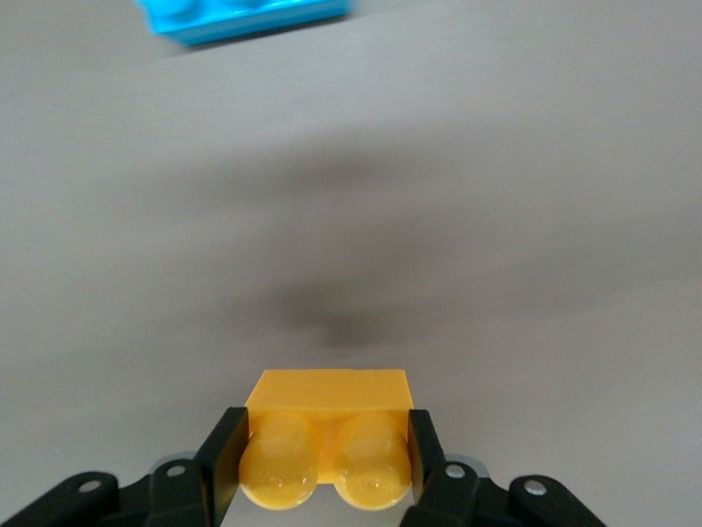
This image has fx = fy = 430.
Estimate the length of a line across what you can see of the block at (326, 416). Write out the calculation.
Real size ≈ 4.8 cm
Endpoints: (325, 483), (327, 370)
Size in the image = √((327 - 325)² + (483 - 370)²) = 113 px
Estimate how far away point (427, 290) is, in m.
0.28
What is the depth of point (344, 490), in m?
0.14
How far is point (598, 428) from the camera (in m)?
0.34
